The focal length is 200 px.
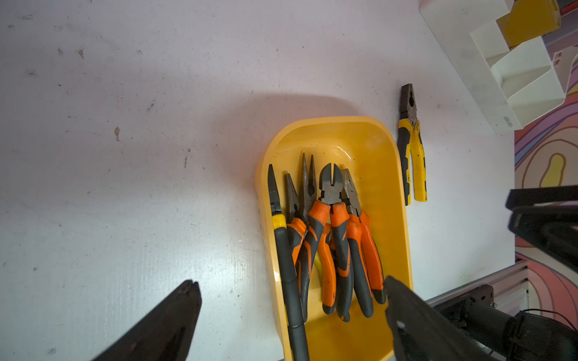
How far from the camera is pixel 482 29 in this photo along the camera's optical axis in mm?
336

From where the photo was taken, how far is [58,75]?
157 millimetres

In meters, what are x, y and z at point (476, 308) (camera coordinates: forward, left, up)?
(0.365, -0.338, -0.216)

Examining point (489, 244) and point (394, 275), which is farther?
point (489, 244)

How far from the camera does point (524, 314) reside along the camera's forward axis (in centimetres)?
31.4

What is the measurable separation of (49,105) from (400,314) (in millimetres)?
263

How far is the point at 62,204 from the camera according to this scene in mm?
159

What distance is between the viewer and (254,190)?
0.223 m

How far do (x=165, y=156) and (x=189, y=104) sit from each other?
5.2cm

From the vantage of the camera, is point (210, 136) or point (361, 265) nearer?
point (210, 136)

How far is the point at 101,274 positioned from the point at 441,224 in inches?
18.78

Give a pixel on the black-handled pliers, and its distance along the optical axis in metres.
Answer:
(286, 276), 0.186 metres

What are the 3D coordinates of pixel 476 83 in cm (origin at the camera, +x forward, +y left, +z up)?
(38.7, -36.3, 17.5)

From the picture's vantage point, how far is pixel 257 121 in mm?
224

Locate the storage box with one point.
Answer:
(383, 175)

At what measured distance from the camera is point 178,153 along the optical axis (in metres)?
0.192

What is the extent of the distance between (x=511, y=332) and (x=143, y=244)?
0.516m

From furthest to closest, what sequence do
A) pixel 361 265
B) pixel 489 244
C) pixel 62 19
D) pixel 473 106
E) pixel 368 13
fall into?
pixel 489 244 → pixel 473 106 → pixel 368 13 → pixel 361 265 → pixel 62 19

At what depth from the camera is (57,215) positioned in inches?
6.22
